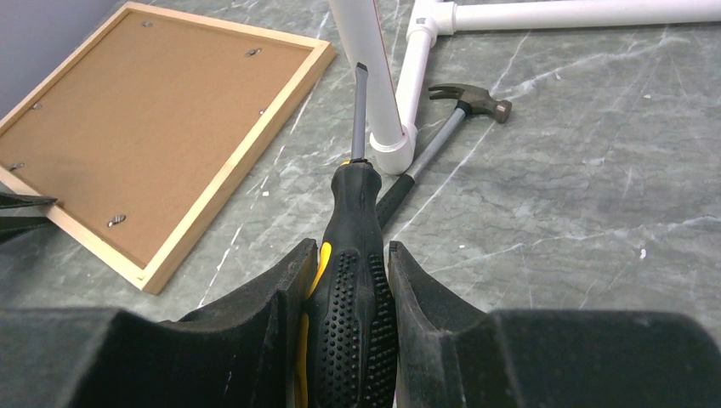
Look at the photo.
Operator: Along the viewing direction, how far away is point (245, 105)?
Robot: about 0.438 m
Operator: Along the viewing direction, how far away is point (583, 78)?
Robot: about 0.353 m
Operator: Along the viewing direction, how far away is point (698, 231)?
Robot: about 0.267 m
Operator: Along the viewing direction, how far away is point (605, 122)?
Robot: about 0.326 m
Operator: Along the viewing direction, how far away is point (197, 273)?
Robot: about 0.355 m
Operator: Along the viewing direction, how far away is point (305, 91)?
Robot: about 0.431 m
